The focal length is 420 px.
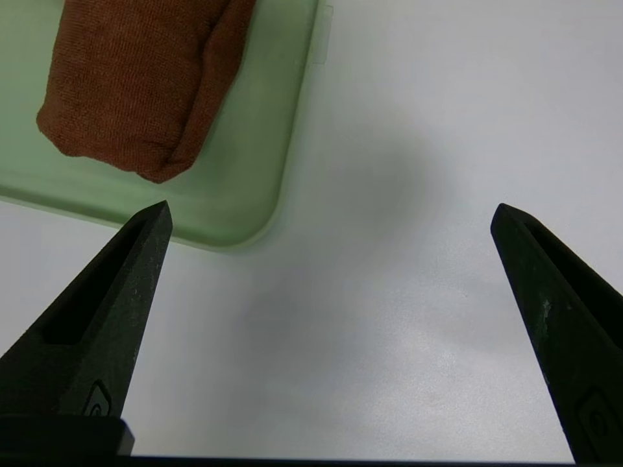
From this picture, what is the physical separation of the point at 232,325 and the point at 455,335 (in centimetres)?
12.0

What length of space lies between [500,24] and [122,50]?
0.179 m

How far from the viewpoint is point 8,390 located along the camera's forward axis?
0.061 metres

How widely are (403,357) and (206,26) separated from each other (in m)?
0.191

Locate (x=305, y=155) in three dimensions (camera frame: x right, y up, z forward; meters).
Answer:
(-0.004, 0.042, 0.227)

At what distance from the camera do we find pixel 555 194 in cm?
21.1

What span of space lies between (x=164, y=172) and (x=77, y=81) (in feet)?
0.172

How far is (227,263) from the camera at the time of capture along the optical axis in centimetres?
23.4

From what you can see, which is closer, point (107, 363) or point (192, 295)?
point (107, 363)

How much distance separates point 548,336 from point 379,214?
0.453ft

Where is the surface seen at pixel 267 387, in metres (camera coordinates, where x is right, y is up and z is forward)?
(-0.025, -0.086, 0.233)

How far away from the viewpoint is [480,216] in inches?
8.49

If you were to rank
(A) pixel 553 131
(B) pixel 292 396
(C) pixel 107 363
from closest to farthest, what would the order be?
(C) pixel 107 363
(A) pixel 553 131
(B) pixel 292 396

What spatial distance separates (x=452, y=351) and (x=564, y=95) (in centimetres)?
13.8

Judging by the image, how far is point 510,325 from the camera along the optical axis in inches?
8.47

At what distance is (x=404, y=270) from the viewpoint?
221 millimetres

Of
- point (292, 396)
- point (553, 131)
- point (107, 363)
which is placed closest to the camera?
point (107, 363)

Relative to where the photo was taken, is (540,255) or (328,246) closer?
(540,255)

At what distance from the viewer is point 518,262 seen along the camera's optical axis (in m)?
0.103

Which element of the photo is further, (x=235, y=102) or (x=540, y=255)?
(x=235, y=102)

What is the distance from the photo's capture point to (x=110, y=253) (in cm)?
9.3

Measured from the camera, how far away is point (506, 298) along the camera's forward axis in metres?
0.215

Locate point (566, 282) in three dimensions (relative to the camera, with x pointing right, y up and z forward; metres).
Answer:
(0.051, -0.010, 0.086)
